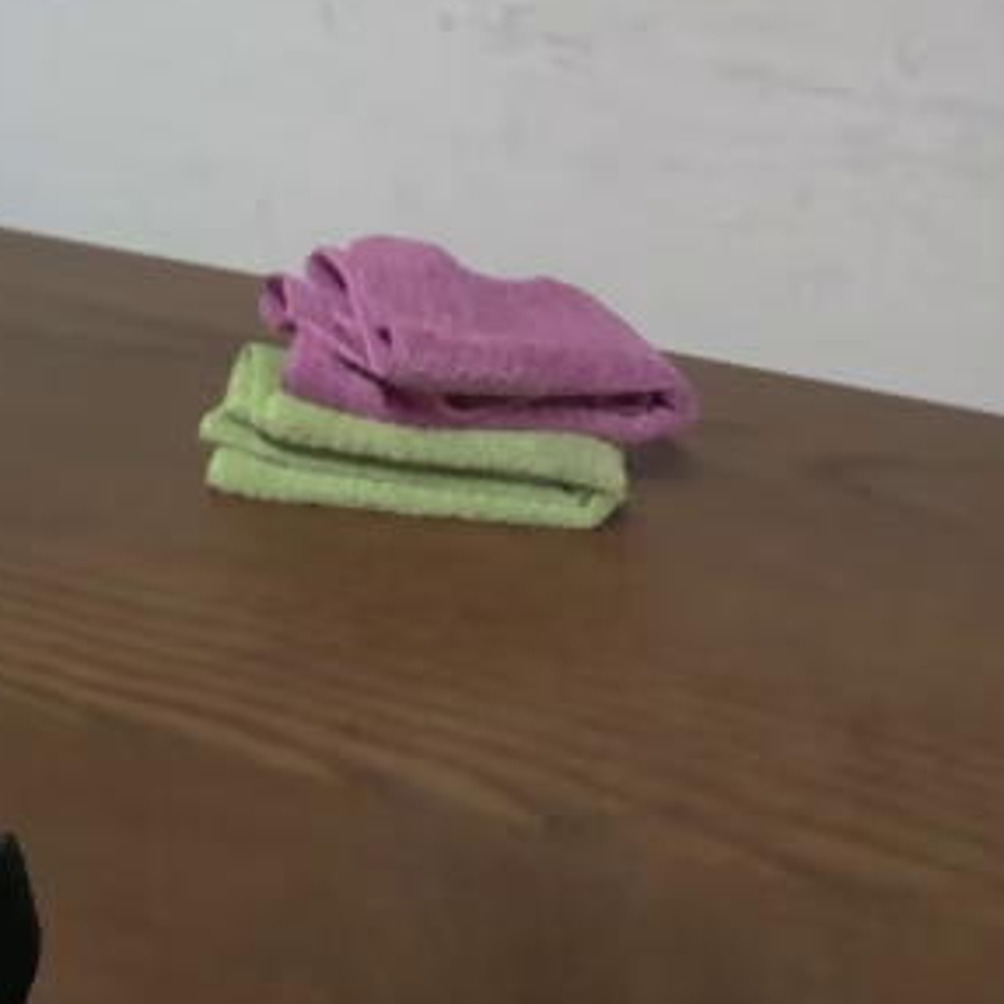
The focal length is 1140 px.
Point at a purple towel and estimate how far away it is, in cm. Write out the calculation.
Pixel: (439, 348)
Endpoints: (265, 304), (690, 389)
Size in pixels = sqrt((690 - 265)^2 + (389 - 304)^2) = 433 px
Physical size ≈ 17.2 cm
Distance = focal length * physical size / size in pixels = 1140 * 17.2 / 433 = 45.3 cm
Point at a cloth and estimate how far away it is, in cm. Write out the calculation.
Pixel: (313, 456)
Endpoints: (216, 409), (603, 520)
Size in pixels = sqrt((603 - 216)^2 + (520 - 409)^2) = 403 px
Physical size ≈ 15.6 cm
Distance = focal length * physical size / size in pixels = 1140 * 15.6 / 403 = 44.1 cm
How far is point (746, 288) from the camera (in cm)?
63.1
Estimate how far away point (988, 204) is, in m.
0.588
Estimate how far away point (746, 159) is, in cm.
60.0
